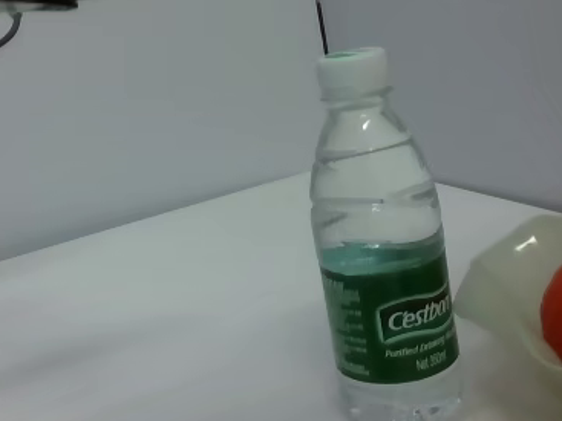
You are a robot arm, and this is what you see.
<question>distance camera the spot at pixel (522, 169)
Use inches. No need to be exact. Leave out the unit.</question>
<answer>29</answer>
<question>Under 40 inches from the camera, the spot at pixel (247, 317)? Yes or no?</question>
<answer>yes</answer>
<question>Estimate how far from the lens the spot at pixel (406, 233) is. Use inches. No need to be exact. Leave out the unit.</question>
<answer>16</answer>
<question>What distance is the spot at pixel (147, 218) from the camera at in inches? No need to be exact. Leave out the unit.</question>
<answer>35</answer>
